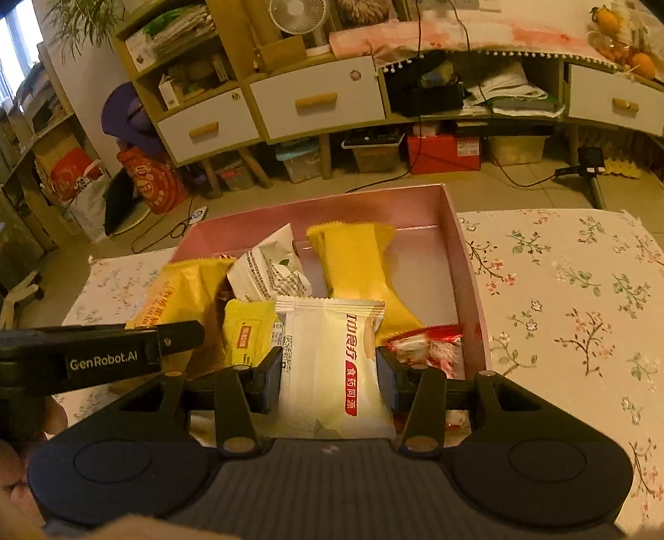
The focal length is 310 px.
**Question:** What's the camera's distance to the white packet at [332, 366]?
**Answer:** 0.132 m from the camera.

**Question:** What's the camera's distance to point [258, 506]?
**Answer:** 0.038 m from the camera.

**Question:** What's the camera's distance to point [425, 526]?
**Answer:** 0.033 m from the camera.

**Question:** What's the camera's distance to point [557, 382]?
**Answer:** 0.153 m from the camera.

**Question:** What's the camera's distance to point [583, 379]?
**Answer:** 0.146 m from the camera.

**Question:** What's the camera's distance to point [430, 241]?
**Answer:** 0.262 m from the camera.

